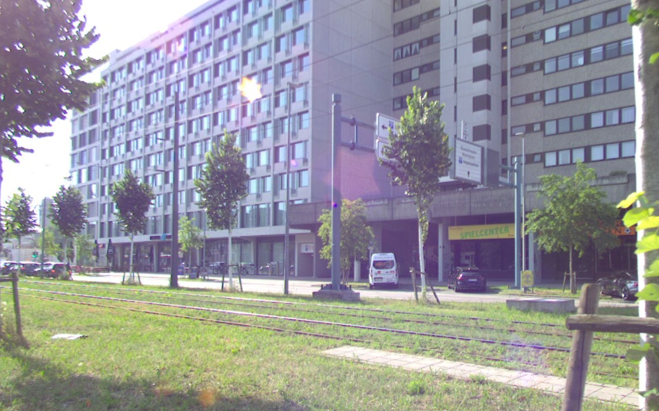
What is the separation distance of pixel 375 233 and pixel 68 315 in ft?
112

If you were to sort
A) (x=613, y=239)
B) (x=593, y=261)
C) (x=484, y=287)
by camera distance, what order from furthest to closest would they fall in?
1. (x=593, y=261)
2. (x=484, y=287)
3. (x=613, y=239)

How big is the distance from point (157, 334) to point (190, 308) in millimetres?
6136

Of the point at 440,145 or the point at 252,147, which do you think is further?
the point at 252,147

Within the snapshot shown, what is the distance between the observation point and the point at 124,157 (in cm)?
8132

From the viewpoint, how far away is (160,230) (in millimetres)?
72784

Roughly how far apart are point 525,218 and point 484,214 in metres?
3.02

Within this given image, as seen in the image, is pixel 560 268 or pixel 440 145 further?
pixel 560 268

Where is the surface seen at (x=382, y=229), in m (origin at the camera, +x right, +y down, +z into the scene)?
(4.70, 2.06, 46.73)

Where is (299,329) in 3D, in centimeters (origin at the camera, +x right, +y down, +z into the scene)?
(-60, 246, 1079)

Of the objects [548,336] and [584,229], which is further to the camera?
[584,229]

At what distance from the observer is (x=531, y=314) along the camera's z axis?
1312cm

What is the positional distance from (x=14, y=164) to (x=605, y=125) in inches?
1760

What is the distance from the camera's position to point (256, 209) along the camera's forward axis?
58.0 metres

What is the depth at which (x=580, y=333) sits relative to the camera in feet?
32.9

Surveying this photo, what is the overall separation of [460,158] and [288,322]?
1553 cm

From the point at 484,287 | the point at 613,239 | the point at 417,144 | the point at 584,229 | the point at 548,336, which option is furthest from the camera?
the point at 484,287

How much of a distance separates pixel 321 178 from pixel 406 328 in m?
42.2

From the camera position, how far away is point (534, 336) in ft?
30.6

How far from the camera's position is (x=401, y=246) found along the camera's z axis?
59997 mm

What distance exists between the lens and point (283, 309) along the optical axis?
15.0m

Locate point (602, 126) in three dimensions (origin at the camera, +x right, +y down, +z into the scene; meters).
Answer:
(23.05, -6.51, 43.71)

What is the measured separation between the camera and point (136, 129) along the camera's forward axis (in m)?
79.6
